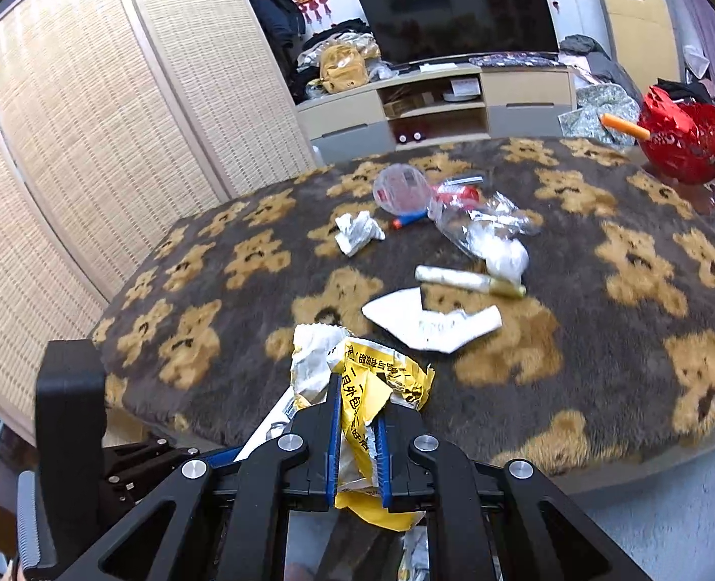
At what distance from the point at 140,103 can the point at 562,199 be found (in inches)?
37.37

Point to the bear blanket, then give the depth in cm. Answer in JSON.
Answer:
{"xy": [606, 329], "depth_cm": 18.0}

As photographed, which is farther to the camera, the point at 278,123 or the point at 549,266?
the point at 278,123

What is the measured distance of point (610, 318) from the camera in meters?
0.185

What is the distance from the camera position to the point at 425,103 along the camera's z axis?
4.645 feet

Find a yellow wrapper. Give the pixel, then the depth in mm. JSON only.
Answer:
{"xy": [365, 405], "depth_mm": 98}

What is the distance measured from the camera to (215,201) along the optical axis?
2.720 ft

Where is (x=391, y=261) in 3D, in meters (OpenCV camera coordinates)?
(0.035, -0.030, 0.319)

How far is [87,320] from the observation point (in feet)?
2.035

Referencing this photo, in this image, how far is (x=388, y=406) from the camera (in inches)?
3.76

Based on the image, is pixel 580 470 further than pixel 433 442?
Yes

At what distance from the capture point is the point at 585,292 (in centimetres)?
21.1

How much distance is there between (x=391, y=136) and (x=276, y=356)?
151.3cm

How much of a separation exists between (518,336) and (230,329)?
0.282m

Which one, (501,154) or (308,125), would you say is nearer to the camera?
(501,154)

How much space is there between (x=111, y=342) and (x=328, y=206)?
438 mm

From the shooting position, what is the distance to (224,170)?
2.675 feet

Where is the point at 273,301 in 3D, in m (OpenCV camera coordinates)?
(-0.092, 0.011, 0.334)

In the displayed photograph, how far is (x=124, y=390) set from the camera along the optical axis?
307 millimetres

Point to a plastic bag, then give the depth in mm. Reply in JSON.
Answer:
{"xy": [485, 227], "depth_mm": 258}
